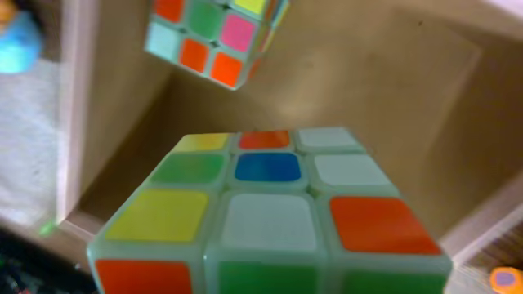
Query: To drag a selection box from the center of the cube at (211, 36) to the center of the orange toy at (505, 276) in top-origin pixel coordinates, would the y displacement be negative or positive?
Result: positive
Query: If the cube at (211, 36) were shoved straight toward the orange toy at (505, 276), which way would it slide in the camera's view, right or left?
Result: right
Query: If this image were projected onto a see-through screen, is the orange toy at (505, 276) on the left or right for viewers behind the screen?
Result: left
